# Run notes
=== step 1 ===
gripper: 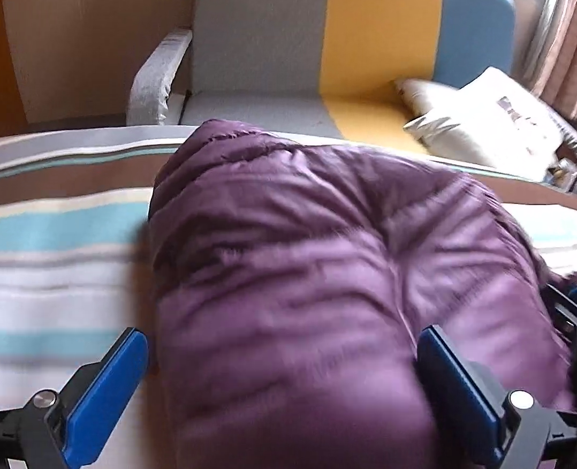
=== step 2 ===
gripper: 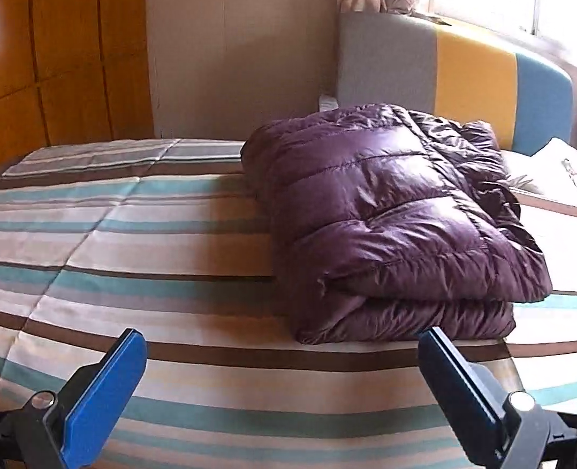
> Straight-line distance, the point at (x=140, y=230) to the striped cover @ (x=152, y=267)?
around 82 mm
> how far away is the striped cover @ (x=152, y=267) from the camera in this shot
around 350 mm
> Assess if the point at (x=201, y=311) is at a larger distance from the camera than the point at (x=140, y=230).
no
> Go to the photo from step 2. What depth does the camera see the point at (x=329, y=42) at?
around 1263 mm
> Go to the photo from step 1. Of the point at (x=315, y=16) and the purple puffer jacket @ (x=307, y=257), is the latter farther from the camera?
no
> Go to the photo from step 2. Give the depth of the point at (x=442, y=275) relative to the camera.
around 229 mm
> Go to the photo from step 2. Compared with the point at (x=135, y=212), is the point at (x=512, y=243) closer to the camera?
yes
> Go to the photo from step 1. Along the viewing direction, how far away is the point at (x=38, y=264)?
around 200 mm
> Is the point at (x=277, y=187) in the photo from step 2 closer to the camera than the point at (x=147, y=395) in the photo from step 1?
no
